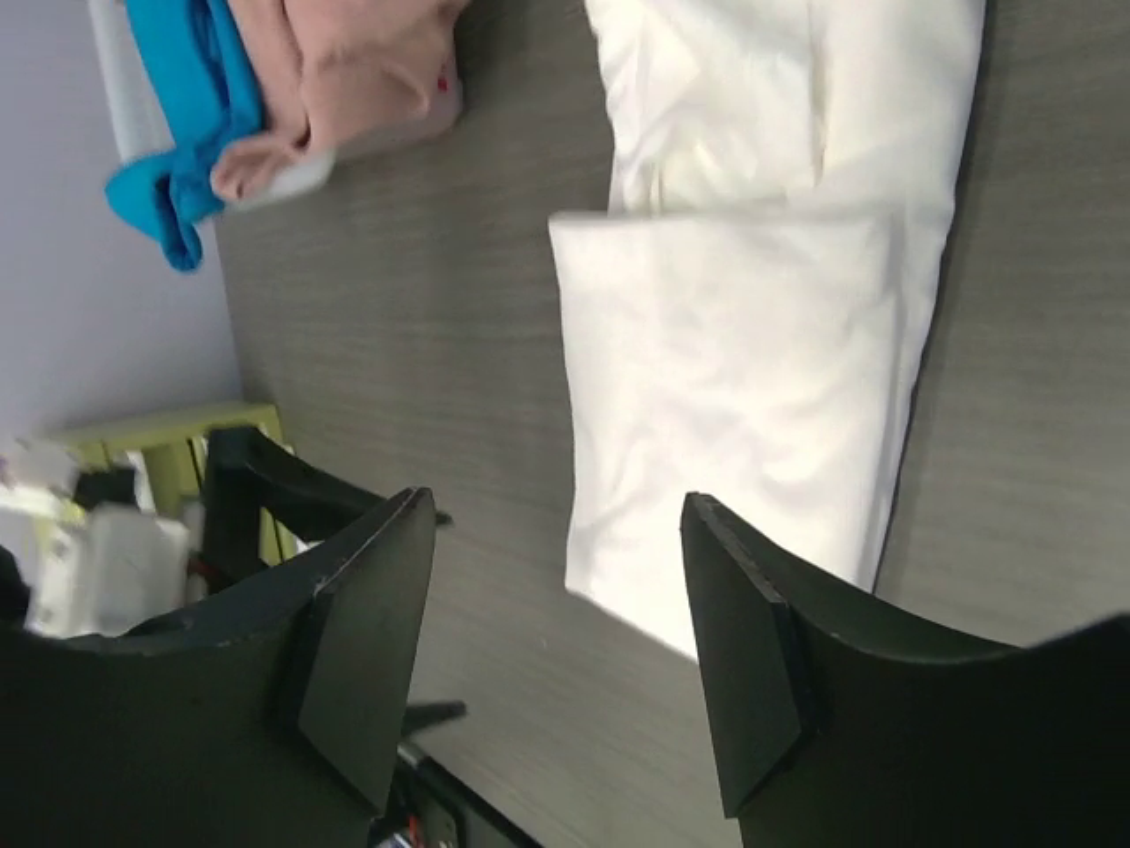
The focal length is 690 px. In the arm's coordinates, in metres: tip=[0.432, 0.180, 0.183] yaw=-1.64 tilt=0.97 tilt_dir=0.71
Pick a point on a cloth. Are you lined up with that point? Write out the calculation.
Cloth: pixel (198, 66)
Spot straight below the gripper: (853, 405)
Error right in the picture ≈ -0.342 m
Error up in the picture ≈ 0.151 m
Picture right, in the arm's axes = (cos(yaw), sin(yaw)) = (cos(-1.64), sin(-1.64)) = (-0.069, -0.998)
Picture up, in the arm's axes = (-sin(yaw), cos(yaw)) = (0.998, -0.069)
Move = error right · picture right + error up · picture up = -0.342 · (-0.069, -0.998) + 0.151 · (0.998, -0.069) = (0.174, 0.331) m
Goal = tip + move = (0.432, 0.180) + (0.174, 0.331) = (0.606, 0.511) m
Distance to move = √(0.174² + 0.331²) = 0.374 m
Lined up (within 0.02 m)? 0.374 ≥ 0.02, so no
